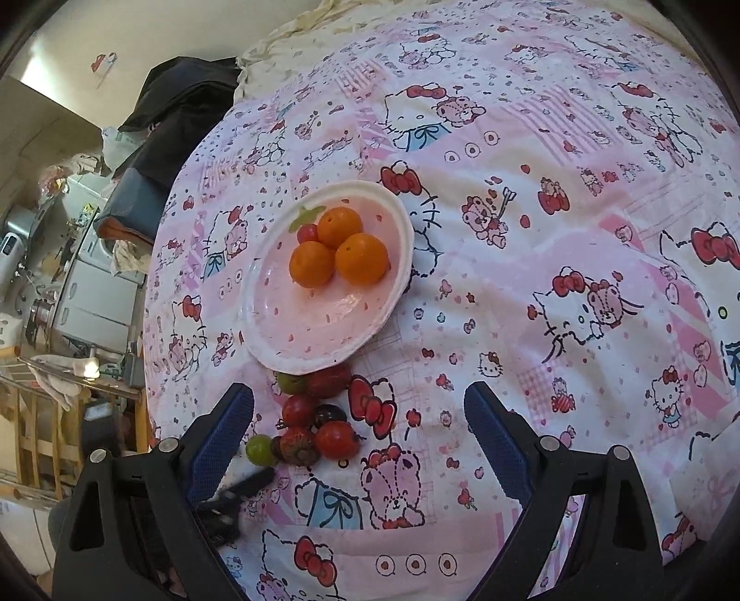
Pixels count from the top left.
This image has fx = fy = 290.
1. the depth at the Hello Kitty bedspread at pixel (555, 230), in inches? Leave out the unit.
6.7
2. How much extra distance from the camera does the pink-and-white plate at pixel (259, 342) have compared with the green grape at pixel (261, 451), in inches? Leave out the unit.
1.9
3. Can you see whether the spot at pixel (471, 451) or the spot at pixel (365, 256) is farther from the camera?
spot at pixel (365, 256)
